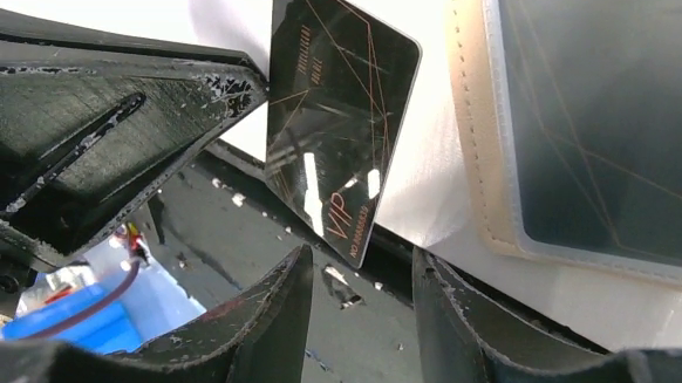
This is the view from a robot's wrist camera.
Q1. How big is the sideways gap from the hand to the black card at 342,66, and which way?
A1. Left by 0.005 meters

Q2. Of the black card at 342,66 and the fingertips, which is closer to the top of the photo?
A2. The black card at 342,66

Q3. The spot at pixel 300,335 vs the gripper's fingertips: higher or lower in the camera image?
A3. Lower

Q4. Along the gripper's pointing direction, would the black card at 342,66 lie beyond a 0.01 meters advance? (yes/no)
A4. Yes

